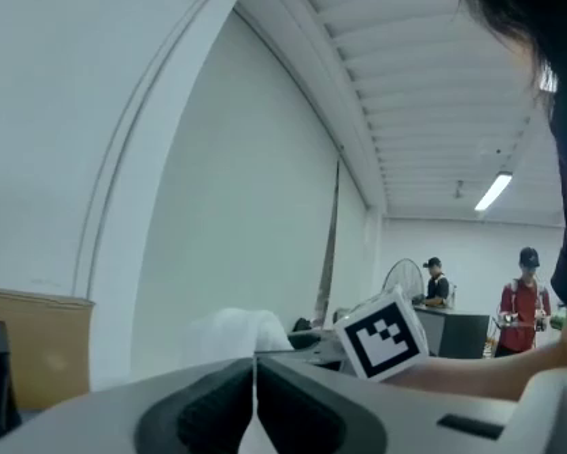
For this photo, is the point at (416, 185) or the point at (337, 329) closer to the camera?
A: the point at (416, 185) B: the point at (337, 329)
B
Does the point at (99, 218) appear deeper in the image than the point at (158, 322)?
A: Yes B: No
B
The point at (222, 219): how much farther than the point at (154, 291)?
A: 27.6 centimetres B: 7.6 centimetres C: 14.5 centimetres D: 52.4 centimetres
A
